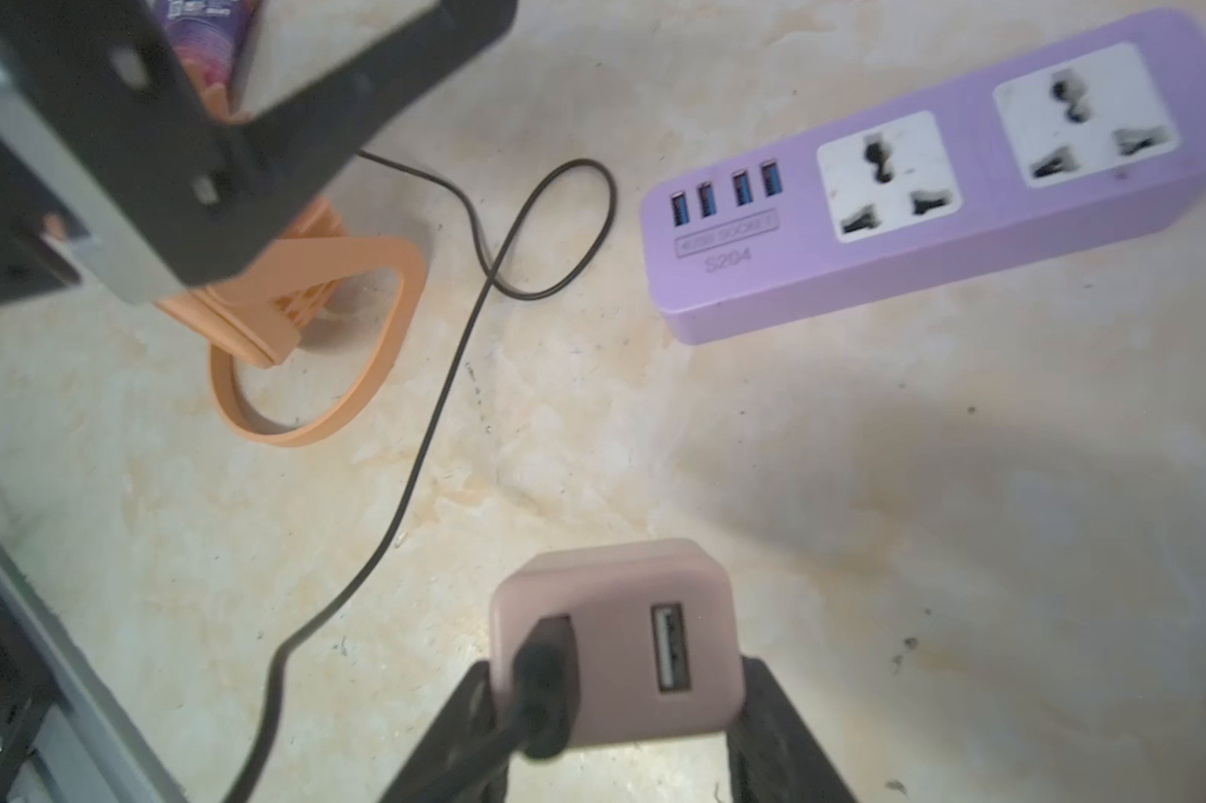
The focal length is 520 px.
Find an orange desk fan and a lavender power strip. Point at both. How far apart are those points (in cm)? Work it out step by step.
Orange desk fan: at (250, 319), depth: about 20.4 cm
Lavender power strip: at (938, 177), depth: about 14.1 cm
Difference across the image: about 23.5 cm
Depth difference = 20.4 - 14.1 = 6.3 cm
Total distance = sqrt(difference across the image^2 + depth difference^2) = sqrt(23.5^2 + 6.3^2) = 24.3 cm
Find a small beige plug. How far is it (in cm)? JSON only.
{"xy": [616, 640], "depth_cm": 8.4}
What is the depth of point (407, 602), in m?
0.213
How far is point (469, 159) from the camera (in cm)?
25.2
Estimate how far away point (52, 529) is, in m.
0.312
